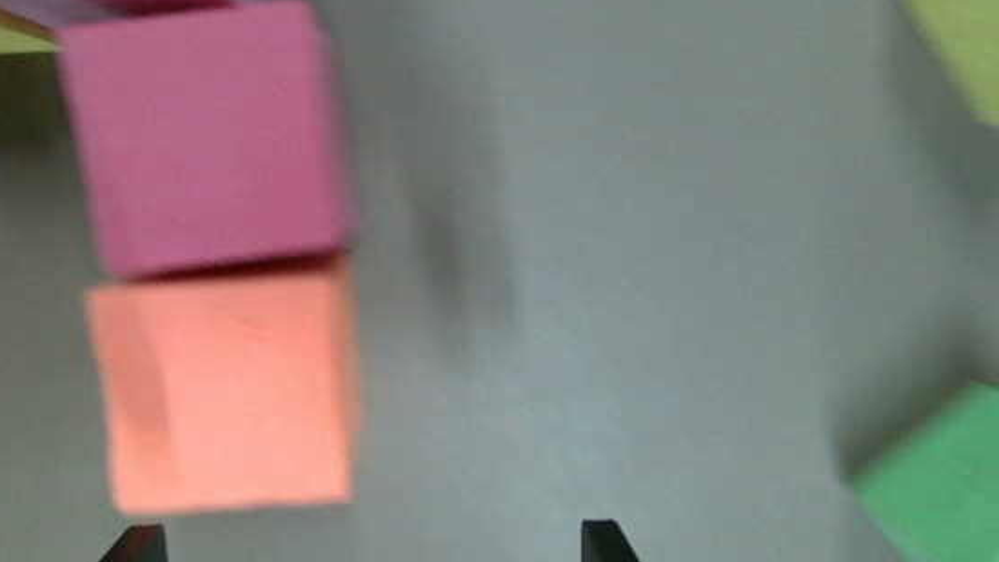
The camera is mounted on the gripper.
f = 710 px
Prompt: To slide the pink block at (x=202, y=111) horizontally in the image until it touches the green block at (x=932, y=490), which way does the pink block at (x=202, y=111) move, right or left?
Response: Right

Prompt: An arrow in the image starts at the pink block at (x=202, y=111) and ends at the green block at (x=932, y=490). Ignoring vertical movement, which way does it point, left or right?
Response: Right

